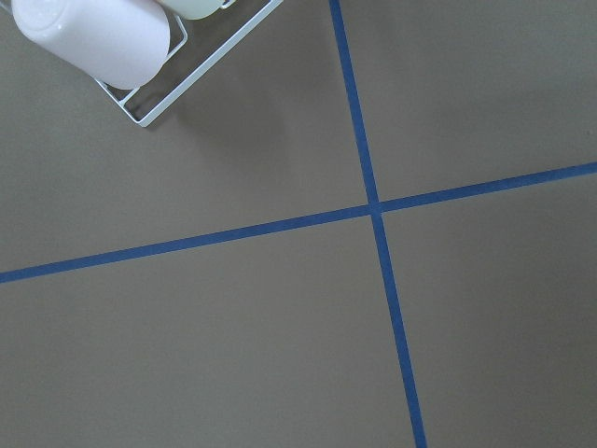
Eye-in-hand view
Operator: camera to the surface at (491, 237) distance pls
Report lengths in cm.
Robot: 39 cm
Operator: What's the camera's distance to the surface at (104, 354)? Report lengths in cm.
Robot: 41 cm
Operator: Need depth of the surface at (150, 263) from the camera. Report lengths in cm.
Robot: 41 cm
